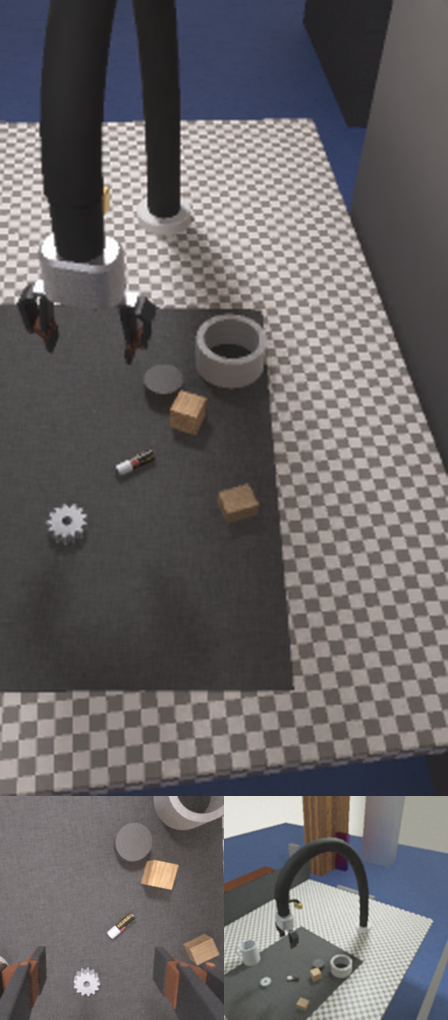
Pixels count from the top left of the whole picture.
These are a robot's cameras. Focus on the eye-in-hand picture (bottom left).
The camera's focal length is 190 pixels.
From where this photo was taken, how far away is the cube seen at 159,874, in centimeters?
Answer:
Roughly 28 cm
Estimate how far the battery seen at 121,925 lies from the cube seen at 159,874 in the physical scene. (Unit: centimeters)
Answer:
Roughly 10 cm
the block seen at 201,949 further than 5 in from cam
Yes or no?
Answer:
Yes
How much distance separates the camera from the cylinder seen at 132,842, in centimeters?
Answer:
Roughly 28 cm
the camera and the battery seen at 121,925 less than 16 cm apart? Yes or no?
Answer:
No
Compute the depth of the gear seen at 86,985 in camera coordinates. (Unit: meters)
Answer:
Roughly 0.33 m
